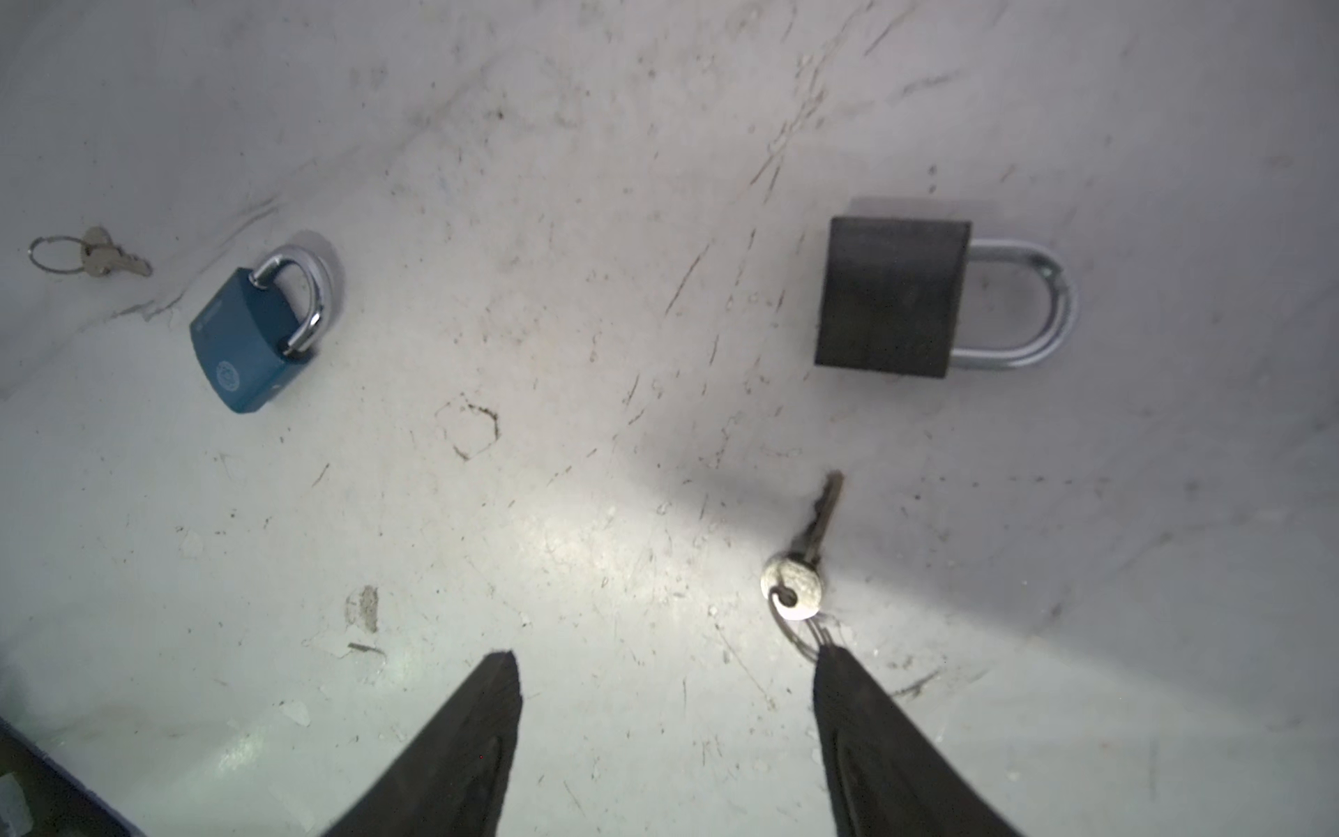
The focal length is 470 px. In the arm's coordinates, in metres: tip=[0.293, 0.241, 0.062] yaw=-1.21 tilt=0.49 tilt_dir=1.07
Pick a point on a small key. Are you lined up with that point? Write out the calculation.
Small key: at (104, 257)
Going straight down, the gripper lands at: (707, 575)
Offset right in the picture ≈ -0.263 m
Offset up in the picture ≈ 0.099 m
Picture right, in the arm's axes = (cos(yaw), sin(yaw)) = (cos(-1.21), sin(-1.21)) = (0.353, -0.936)
Picture up, in the arm's axes = (-sin(yaw), cos(yaw)) = (0.936, 0.353)
Move = offset right · picture right + offset up · picture up = -0.263 · (0.353, -0.936) + 0.099 · (0.936, 0.353) = (0.000, 0.281) m
New position = tip + move = (0.293, 0.241) + (0.000, 0.281) = (0.293, 0.522) m
Distance to move = √(0.000² + 0.281²) = 0.281 m
Lined up (within 0.02 m)? 0.281 ≥ 0.02, so no
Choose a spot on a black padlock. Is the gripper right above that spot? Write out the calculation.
Black padlock: at (895, 274)
Going straight down, the gripper lands at: (707, 575)
Offset right in the picture ≈ 0.045 m
Offset up in the picture ≈ 0.076 m
Picture right, in the arm's axes = (cos(yaw), sin(yaw)) = (cos(-1.21), sin(-1.21)) = (0.353, -0.936)
Picture up, in the arm's axes = (-sin(yaw), cos(yaw)) = (0.936, 0.353)
Move = offset right · picture right + offset up · picture up = 0.045 · (0.353, -0.936) + 0.076 · (0.936, 0.353) = (0.087, -0.015) m
New position = tip + move = (0.293, 0.241) + (0.087, -0.015) = (0.380, 0.226) m
Distance to move = √(0.087² + (-0.015)²) = 0.088 m
Lined up (within 0.02 m)? 0.088 ≥ 0.02, so no
